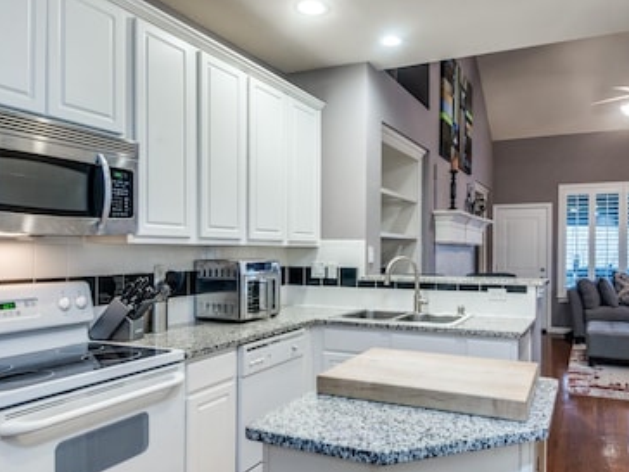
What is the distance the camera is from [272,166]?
323 centimetres

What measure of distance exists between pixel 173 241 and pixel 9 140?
0.84m

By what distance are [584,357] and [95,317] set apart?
5556 mm

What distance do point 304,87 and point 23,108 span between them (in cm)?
232

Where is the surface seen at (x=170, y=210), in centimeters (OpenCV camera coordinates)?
(-66, -11, 251)

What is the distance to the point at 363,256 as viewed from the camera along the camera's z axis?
142 inches

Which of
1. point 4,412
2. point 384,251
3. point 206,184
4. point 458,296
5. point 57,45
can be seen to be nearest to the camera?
point 4,412

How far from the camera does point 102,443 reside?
1.78 metres

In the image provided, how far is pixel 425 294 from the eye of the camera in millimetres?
3303

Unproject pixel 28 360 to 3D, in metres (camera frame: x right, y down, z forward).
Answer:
(-1.01, 0.45, 1.95)

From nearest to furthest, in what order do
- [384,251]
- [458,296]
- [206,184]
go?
[206,184]
[458,296]
[384,251]

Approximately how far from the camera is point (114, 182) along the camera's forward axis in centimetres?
218

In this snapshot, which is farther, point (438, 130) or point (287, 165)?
point (438, 130)

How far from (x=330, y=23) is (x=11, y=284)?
2146mm

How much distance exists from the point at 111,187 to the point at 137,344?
0.67 meters

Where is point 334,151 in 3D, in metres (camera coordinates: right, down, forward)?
(0.16, -0.59, 3.75)

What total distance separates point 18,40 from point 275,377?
1.79 m

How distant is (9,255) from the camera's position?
2152 millimetres

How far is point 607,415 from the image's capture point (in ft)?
12.3

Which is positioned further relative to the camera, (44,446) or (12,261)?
(12,261)

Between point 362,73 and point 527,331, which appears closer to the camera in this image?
point 527,331

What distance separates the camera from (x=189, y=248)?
3.06 meters

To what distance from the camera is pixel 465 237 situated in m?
5.76
